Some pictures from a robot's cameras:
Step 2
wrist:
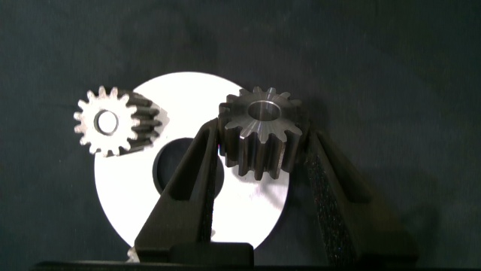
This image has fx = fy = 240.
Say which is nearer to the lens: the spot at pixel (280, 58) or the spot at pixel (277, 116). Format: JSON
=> {"value": "spot at pixel (277, 116)"}
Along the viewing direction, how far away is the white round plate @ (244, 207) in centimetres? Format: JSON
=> {"value_cm": 16.5}
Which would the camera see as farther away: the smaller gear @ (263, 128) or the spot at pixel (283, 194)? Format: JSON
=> {"value": "spot at pixel (283, 194)"}
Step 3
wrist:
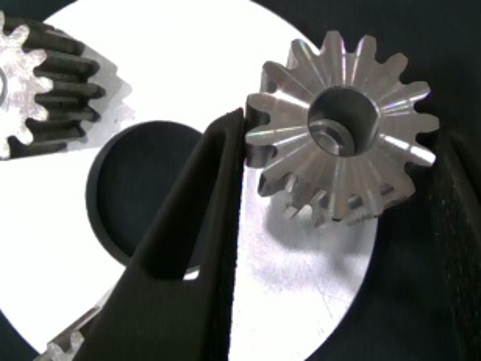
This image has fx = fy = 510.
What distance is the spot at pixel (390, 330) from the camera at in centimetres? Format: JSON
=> {"value_cm": 17.1}
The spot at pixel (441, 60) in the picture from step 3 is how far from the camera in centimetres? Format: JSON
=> {"value_cm": 15.6}
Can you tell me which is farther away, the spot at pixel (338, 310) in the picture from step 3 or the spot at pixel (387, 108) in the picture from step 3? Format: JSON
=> {"value": "spot at pixel (338, 310) in the picture from step 3"}
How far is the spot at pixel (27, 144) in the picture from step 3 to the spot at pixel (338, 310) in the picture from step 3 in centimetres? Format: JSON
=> {"value_cm": 10.4}
